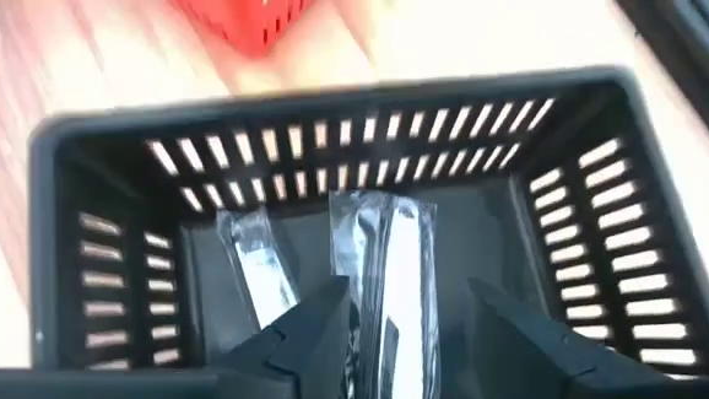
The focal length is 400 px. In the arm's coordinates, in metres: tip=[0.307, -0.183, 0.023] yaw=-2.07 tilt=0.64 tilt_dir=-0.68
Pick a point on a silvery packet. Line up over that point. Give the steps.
Silvery packet: at (385, 259)
Going straight down, the gripper lands at: (402, 297)
Gap right in the image ≈ -0.005 m
Gap up in the image ≈ 0.012 m
Image right, in the arm's axes = (cos(yaw), sin(yaw)) = (cos(-2.07), sin(-2.07)) = (-0.479, -0.878)
Image up, in the arm's axes = (-sin(yaw), cos(yaw)) = (0.878, -0.479)
Move = gap right × image right + gap up × image up = -0.005 × (-0.479, -0.878) + 0.012 × (0.878, -0.479) = (0.013, -0.001) m
Goal = tip + move = (0.307, -0.183) + (0.013, -0.001) = (0.320, -0.184) m
Length of the move = √(0.013² + (-0.001)²) = 0.013 m
Lined up already (within 0.02 m)? 0.013 < 0.02, so yes
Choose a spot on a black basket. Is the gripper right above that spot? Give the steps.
Black basket: at (356, 136)
Going straight down, the gripper lands at: (402, 297)
Gap right in the image ≈ -0.018 m
Gap up in the image ≈ 0.041 m
Image right, in the arm's axes = (cos(yaw), sin(yaw)) = (cos(-2.07), sin(-2.07)) = (-0.479, -0.878)
Image up, in the arm's axes = (-sin(yaw), cos(yaw)) = (0.878, -0.479)
Move = gap right × image right + gap up × image up = -0.018 × (-0.479, -0.878) + 0.041 × (0.878, -0.479) = (0.045, -0.004) m
Goal = tip + move = (0.307, -0.183) + (0.045, -0.004) = (0.352, -0.187) m
Length of the move = √(0.045² + (-0.004)²) = 0.045 m
Lined up (within 0.02 m)? 0.045 ≥ 0.02, so no
